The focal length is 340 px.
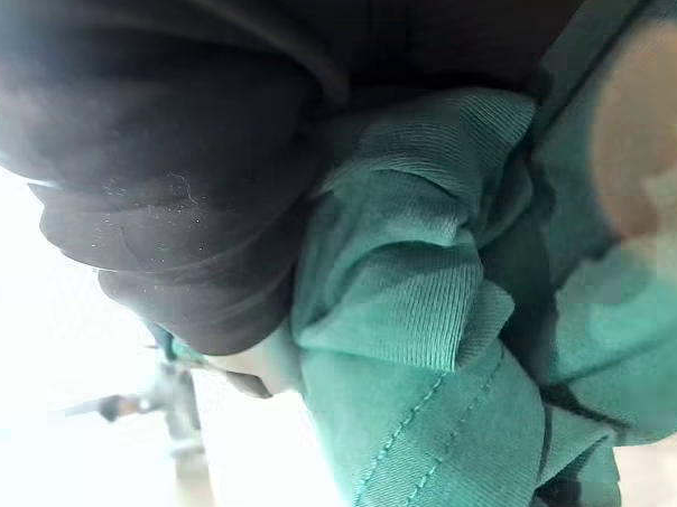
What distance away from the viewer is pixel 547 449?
68 millimetres

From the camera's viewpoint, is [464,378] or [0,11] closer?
[0,11]

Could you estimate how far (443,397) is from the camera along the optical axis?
64 mm

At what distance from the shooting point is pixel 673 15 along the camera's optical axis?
0.228 ft

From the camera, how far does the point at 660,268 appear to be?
0.232ft

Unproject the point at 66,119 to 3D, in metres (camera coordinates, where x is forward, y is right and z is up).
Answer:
(0.046, -0.037, 0.018)

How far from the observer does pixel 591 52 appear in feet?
0.284

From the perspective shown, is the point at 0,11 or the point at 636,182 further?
the point at 636,182

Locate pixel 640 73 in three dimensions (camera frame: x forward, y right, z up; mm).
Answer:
(82, 70, 42)

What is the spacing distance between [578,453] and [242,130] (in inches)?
3.47

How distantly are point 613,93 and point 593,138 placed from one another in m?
0.014

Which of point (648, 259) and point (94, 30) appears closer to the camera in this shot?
point (94, 30)

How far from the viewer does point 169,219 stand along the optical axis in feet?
0.198

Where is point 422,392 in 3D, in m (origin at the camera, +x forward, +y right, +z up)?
(0.065, 0.016, -0.026)

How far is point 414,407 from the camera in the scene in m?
0.064

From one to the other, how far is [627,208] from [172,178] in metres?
0.091

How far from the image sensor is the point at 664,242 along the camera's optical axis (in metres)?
0.071

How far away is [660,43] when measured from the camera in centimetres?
7.5

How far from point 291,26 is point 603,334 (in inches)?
3.42

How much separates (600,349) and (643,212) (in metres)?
0.030
